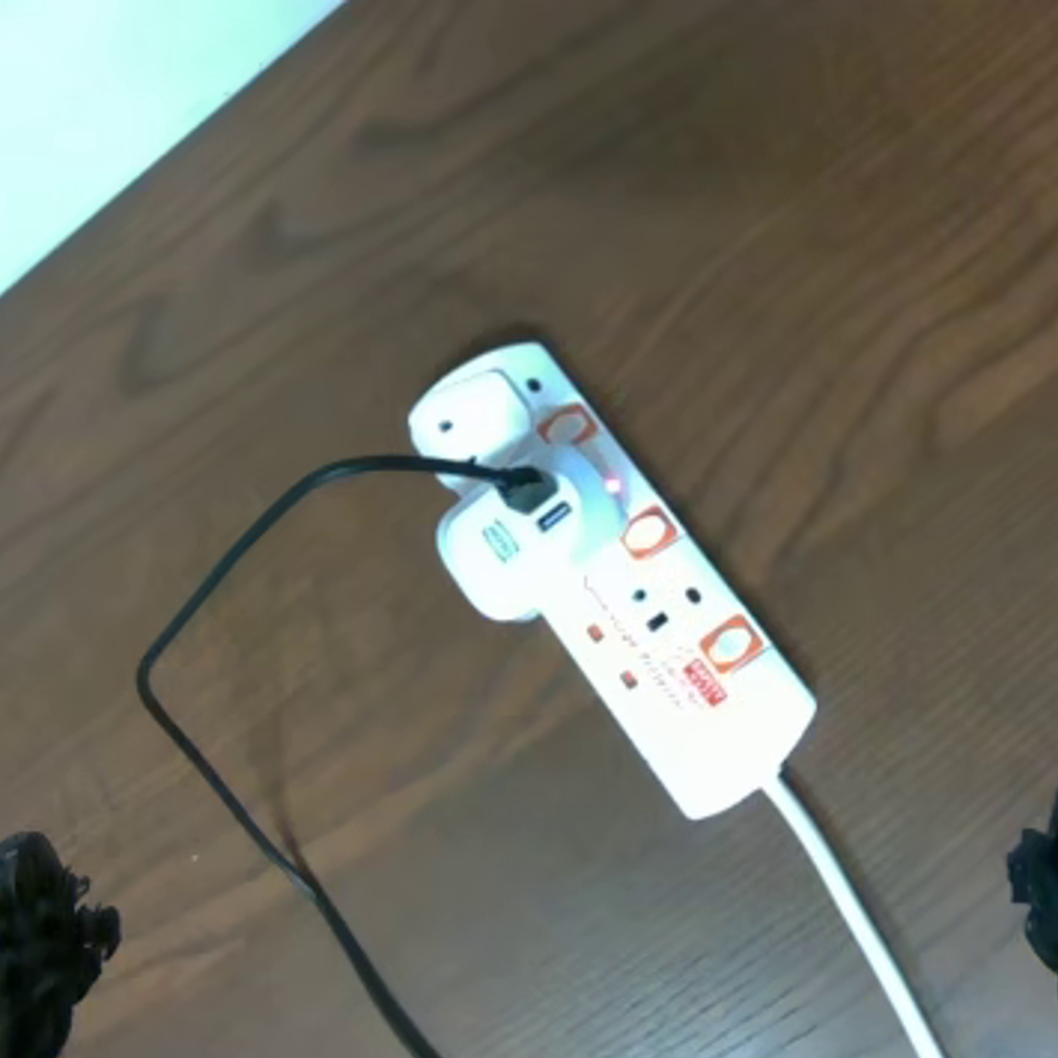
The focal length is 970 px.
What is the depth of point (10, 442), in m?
0.49
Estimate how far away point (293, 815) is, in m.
0.43
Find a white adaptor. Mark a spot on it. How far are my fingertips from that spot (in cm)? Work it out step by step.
Where the fingertips would meet: pixel (519, 886), depth ≈ 9.5 cm
White adaptor: pixel (579, 552), depth ≈ 35.8 cm
Ahead = object depth − fingertip depth = 35.8 − 9.5 = 26.3 cm
Right of the fingertips ≈ 2.2 cm
Down from the fingertips ≈ -2.7 cm
Total distance = √(ahead² + right² + down²) = √(26.3² + 2.2² + (-2.7)²) = 26.5 cm
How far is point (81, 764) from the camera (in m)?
0.46
